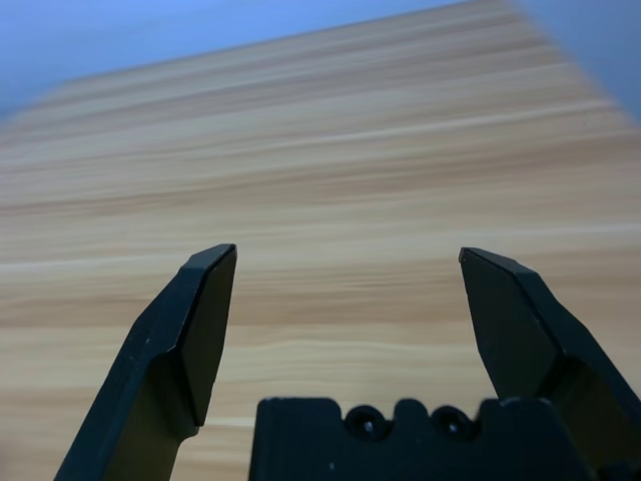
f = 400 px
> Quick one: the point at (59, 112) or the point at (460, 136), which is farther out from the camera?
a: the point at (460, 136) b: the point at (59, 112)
b
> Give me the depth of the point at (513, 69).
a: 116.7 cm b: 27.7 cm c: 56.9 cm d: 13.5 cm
c
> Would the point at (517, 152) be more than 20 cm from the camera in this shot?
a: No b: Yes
b
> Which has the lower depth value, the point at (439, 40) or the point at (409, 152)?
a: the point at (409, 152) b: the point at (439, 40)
a
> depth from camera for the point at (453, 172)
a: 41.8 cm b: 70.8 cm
a
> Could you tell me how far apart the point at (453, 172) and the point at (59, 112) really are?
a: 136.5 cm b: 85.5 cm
b
